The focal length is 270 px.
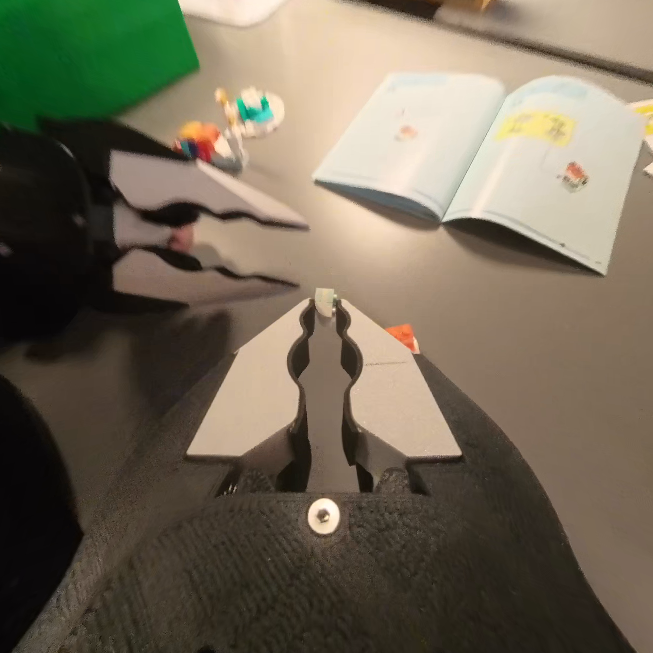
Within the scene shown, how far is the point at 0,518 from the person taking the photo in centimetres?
15.0

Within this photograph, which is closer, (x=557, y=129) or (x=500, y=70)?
(x=557, y=129)

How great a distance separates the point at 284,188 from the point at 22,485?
286 mm

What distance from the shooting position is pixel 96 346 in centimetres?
21.8

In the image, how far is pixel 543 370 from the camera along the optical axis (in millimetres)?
177

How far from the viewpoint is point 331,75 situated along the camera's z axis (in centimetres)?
31.9

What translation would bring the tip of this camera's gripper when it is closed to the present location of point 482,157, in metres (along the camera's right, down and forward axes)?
(0.136, -0.133, 0.085)

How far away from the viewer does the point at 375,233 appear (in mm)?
231

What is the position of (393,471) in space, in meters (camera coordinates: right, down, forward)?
(0.015, 0.032, 0.060)

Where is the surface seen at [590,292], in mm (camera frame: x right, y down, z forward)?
(185, -24, 192)

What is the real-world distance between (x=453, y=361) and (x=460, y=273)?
7.0 cm

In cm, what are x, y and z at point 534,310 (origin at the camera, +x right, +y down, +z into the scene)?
(14.6, -1.1, 19.2)

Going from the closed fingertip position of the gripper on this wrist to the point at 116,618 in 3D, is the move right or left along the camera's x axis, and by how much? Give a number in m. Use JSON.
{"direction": "left", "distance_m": 0.030}

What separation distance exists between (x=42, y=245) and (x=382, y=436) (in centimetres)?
18.8

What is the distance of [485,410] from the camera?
172mm

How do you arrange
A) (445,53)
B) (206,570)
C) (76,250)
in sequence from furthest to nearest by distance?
(445,53) → (76,250) → (206,570)

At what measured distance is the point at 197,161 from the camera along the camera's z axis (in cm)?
14.1

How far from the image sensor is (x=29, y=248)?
0.459 feet

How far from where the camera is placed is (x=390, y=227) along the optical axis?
0.231 m

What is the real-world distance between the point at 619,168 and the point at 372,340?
0.928 feet

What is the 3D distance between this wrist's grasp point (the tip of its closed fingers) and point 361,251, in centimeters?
9.1

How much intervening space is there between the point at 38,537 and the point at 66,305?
0.160 m

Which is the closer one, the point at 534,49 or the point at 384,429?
the point at 384,429

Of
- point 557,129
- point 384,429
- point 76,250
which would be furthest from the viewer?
point 557,129

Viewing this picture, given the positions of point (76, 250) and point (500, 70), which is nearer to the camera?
point (76, 250)

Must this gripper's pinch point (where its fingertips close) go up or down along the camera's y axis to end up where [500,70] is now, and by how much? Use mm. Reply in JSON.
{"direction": "up", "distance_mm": 258}
